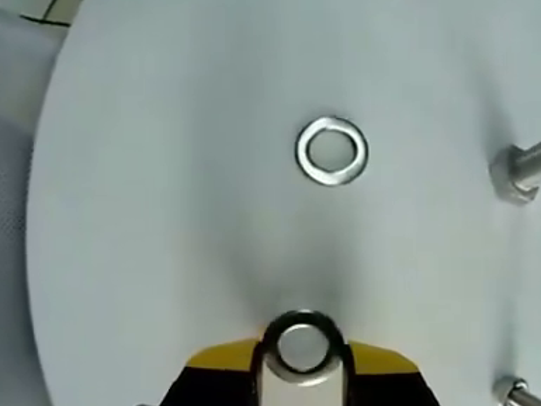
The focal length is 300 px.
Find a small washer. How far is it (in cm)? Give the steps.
Position in the image: (326, 124)
Edge pixels: (307, 126), (357, 176)
Size in pixels = √((357 − 307)² + (176 − 126)²) = 71 px
True size ≈ 3.3 cm
Depth = focal length × true size ÷ size in pixels = 300 × 3.3 ÷ 71 = 13.9 cm
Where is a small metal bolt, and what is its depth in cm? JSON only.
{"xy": [520, 170], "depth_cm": 11.3}
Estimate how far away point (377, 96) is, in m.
0.14
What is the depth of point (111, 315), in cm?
13.1
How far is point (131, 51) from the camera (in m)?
0.15
